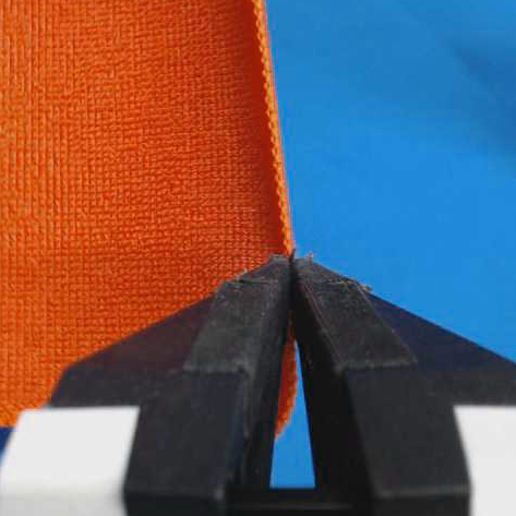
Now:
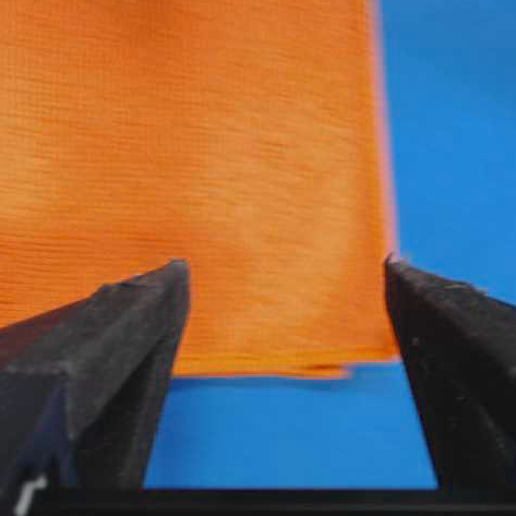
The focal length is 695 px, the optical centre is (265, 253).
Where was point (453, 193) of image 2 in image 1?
[369, 185]
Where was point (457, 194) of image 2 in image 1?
[373, 186]
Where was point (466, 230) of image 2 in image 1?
[384, 224]
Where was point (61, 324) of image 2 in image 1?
on the gripper
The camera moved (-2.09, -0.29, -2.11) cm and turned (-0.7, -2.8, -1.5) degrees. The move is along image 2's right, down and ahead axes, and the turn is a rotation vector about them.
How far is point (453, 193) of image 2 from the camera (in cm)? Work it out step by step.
In image 1: (369, 185)
Lens distortion: small
With the camera's turn undone = (369, 185) rotated by (0.7, 2.8, 1.5) degrees = (406, 179)
Shift in x = 406 - 453 = -47 px
Pixels from centre = 406 - 265 = 141 px
Depth = (focal length * move right - pixels from centre * move ahead) / shift = (695 * (-2.09) - 141 * (-2.11)) / (-47) = (-1452.55 - (-297.51)) / (-47) = -1155.04 / (-47) = 24.6 cm
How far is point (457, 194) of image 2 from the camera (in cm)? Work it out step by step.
In image 1: (373, 186)
Lens distortion: small
With the camera's turn undone = (373, 186) rotated by (0.7, 2.8, 1.5) degrees = (410, 180)
Shift in x = 410 - 457 = -47 px
Pixels from centre = 410 - 265 = 145 px
Depth = (focal length * move right - pixels from centre * move ahead) / shift = (695 * (-2.09) - 145 * (-2.11)) / (-47) = (-1452.55 - (-305.95)) / (-47) = -1146.6 / (-47) = 24.4 cm
